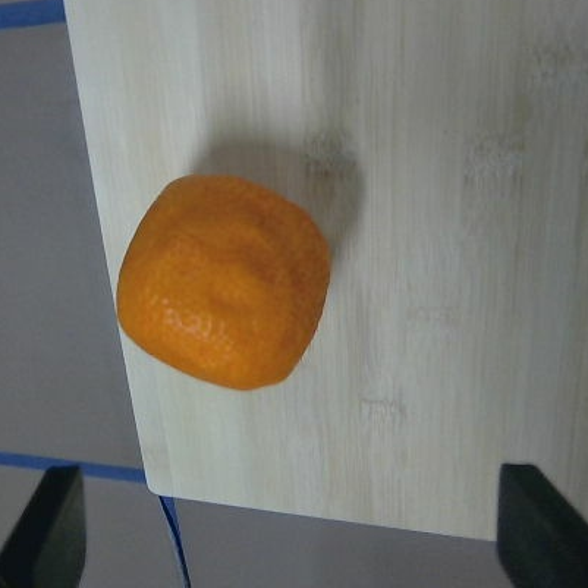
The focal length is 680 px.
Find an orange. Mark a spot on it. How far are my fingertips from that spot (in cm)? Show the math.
Where the fingertips would meet: pixel (285, 482), depth ~ 16.0 cm
Orange: pixel (223, 279), depth ~ 21.1 cm
Forward = object depth - fingertip depth = 21.1 - 16.0 = 5.1 cm
Right of the fingertips ~ -1.5 cm
Down from the fingertips ~ -4.5 cm
Straight-line distance = sqrt(forward**2 + right**2 + down**2) = sqrt(5.1**2 + (-1.5)**2 + (-4.5)**2) = 7.0 cm
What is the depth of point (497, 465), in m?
0.28
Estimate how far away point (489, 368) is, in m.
0.27
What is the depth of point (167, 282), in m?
0.21
